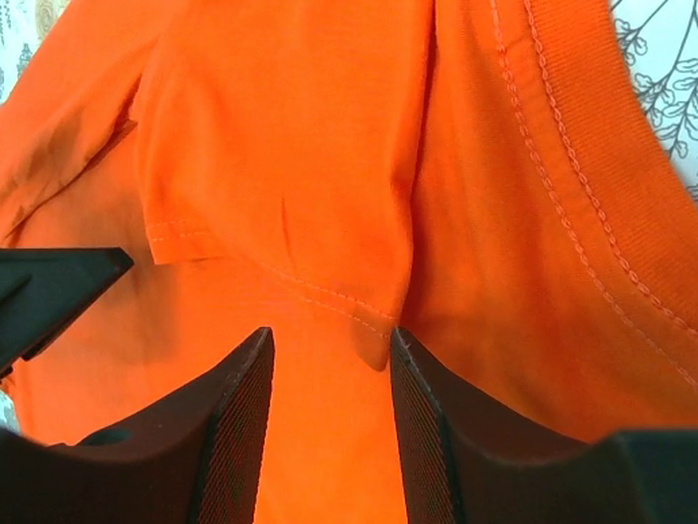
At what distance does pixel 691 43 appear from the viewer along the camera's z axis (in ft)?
0.373

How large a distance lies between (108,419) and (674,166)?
37.0 centimetres

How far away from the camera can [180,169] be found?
22.2 cm

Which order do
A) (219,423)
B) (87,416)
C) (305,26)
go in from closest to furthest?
(219,423)
(305,26)
(87,416)

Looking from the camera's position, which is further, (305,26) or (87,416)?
(87,416)

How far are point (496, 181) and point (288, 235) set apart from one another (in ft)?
0.260

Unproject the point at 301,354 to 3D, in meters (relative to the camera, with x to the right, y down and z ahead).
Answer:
(-0.019, 0.037, 0.211)

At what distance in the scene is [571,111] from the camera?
0.127 metres

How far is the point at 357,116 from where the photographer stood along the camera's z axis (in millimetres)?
163

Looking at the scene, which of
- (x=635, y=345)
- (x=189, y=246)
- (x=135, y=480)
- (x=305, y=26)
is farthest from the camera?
(x=189, y=246)

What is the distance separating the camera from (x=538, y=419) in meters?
0.143

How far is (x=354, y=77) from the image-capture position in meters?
0.162

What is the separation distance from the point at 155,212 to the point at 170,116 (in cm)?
4.2

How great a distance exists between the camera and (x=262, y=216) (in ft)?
0.641

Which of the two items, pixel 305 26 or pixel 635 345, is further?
pixel 305 26

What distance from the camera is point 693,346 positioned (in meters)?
0.114

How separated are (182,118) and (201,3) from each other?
0.044 meters

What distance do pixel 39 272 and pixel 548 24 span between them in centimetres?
22.3

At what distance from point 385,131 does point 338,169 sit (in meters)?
0.023

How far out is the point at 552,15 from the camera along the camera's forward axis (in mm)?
126

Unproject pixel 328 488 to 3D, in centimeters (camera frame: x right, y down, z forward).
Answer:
(-0.8, 9.2, 21.3)

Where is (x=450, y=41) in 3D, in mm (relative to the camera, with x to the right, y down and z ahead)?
(26, -57, 137)

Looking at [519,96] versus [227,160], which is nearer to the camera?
[519,96]
